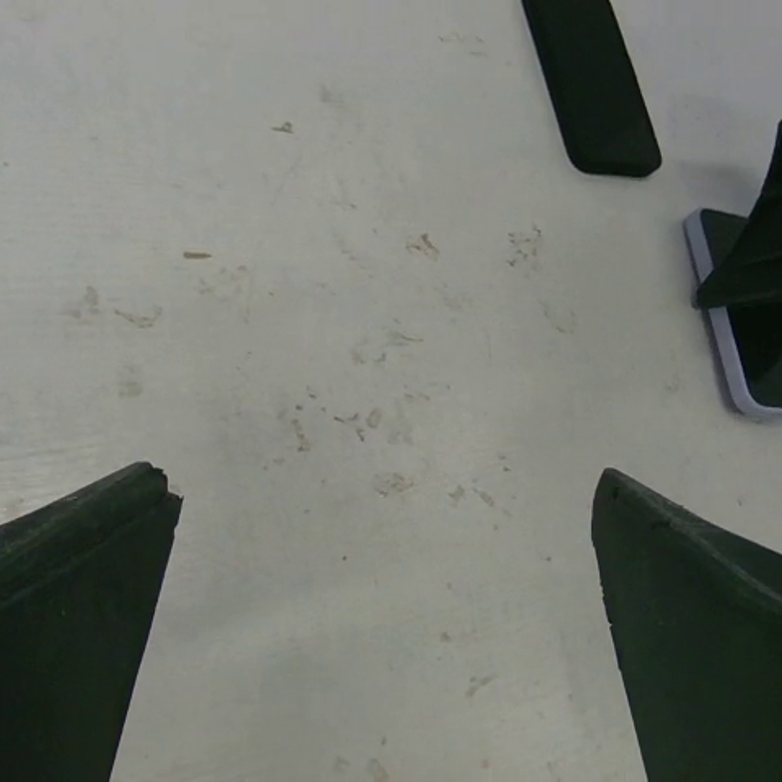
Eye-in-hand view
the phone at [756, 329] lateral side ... right
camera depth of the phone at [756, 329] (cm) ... 45.6
